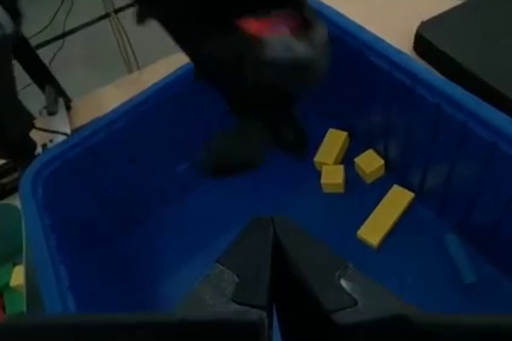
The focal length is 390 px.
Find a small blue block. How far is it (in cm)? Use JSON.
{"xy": [453, 243], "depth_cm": 46.3}
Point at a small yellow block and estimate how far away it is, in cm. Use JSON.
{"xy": [331, 151], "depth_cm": 56.8}
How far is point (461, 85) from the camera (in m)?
0.618
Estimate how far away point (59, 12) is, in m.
2.733
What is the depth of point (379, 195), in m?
0.537
